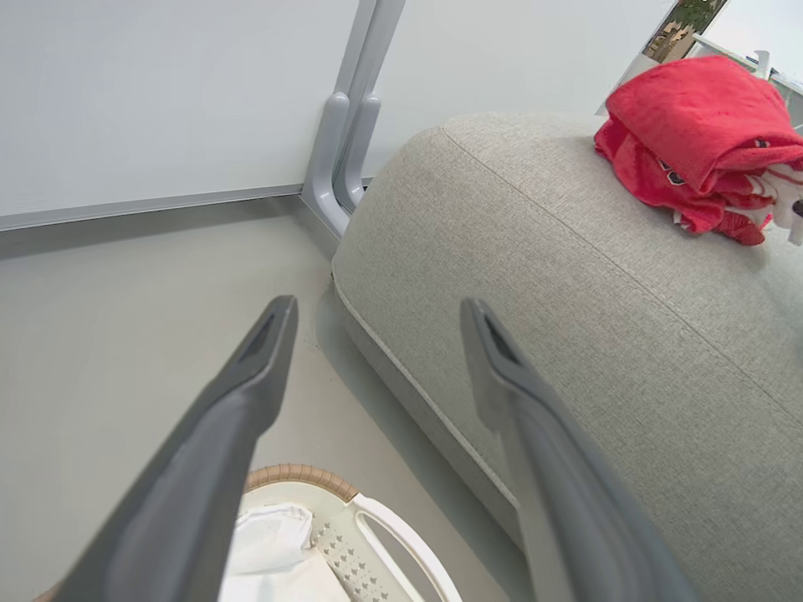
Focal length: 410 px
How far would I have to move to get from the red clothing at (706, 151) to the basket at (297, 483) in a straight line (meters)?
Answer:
Looks like 0.367 m.
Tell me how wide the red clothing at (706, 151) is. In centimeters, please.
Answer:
It's about 14.4 cm across.
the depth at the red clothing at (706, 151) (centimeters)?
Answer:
It's 27.8 cm away.
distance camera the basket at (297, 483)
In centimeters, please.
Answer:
Close to 28.3 cm.
